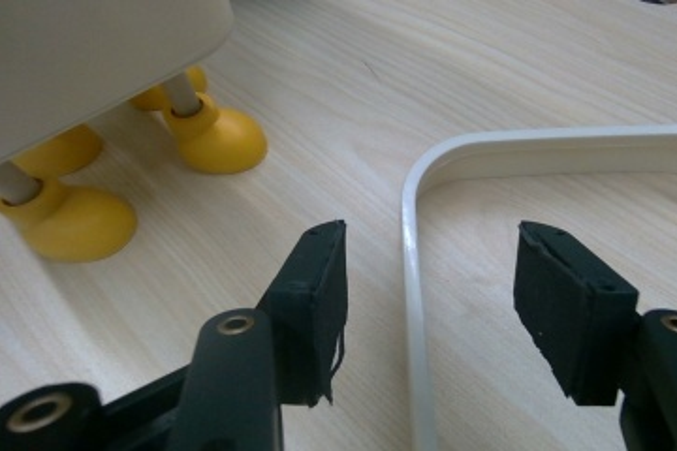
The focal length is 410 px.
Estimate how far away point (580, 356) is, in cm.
7.3
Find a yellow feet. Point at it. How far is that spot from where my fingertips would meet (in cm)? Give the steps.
Where the fingertips would meet: pixel (428, 256), depth: about 11.2 cm
Yellow feet: pixel (76, 220), depth: about 17.4 cm
Ahead = object depth - fingertip depth = 17.4 - 11.2 = 6.2 cm
Right of the fingertips: about -14.6 cm
Down from the fingertips: about -1.1 cm
Distance = sqrt(ahead^2 + right^2 + down^2) = sqrt(6.2^2 + (-14.6)^2 + (-1.1)^2) = 15.9 cm
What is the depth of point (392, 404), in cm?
15.1
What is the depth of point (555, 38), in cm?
27.6
